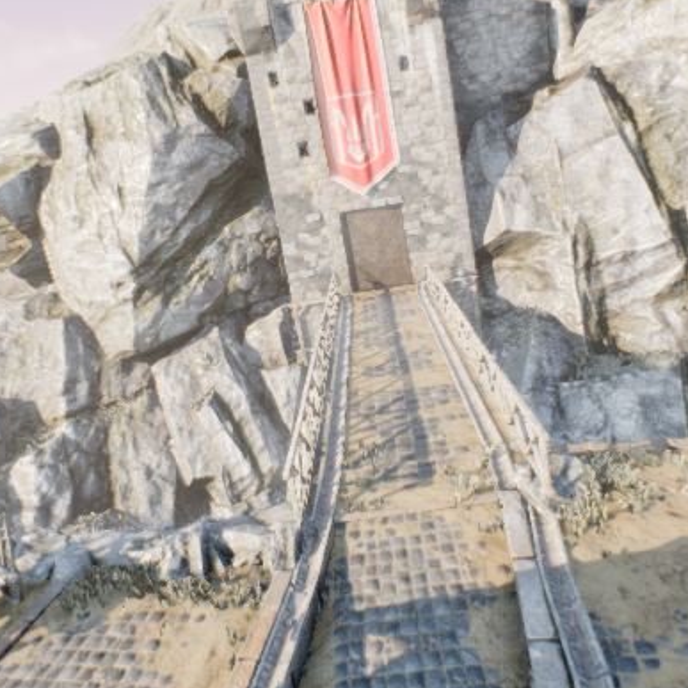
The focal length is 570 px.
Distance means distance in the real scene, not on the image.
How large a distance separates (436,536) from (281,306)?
20.9m

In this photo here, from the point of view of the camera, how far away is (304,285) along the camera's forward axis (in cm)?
2774

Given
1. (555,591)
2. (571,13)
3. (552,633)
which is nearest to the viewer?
(552,633)

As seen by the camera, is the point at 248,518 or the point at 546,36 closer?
the point at 248,518

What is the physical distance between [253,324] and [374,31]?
15366 mm

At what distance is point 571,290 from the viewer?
82.4 feet

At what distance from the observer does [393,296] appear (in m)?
25.8

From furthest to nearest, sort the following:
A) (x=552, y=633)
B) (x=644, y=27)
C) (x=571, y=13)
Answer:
(x=571, y=13), (x=644, y=27), (x=552, y=633)

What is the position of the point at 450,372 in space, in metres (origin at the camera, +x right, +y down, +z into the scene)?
(2.93, 0.69, 16.07)

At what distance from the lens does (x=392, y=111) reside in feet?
82.1

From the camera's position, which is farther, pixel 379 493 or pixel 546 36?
pixel 546 36

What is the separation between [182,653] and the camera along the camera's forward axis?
333 inches

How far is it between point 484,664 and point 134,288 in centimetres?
2321

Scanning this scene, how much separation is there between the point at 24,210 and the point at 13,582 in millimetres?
26404

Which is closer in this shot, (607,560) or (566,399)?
(607,560)

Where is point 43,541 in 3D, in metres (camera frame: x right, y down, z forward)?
(-5.71, 3.65, 11.28)

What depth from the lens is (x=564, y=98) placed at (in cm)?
2552

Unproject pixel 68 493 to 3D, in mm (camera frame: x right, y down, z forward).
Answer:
(-12324, 6466, 26268)

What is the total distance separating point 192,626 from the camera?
8897 mm

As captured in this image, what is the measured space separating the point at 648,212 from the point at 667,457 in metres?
16.4

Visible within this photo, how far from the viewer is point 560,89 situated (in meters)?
25.9

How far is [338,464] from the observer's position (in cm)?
1225

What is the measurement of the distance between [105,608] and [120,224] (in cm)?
2115
